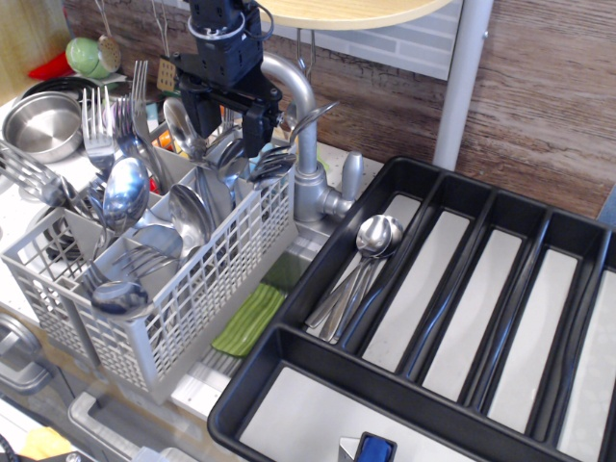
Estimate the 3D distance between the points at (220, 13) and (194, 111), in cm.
10.2
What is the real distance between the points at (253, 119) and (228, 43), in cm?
5.9
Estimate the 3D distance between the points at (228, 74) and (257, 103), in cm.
3.0
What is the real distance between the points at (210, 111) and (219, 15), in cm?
11.3
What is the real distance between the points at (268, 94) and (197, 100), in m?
0.074
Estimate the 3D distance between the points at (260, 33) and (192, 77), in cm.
6.6
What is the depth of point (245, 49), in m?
0.438
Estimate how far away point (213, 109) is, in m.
0.503
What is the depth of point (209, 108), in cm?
49.7
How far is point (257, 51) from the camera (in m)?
0.453
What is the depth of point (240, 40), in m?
0.426
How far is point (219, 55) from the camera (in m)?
0.422
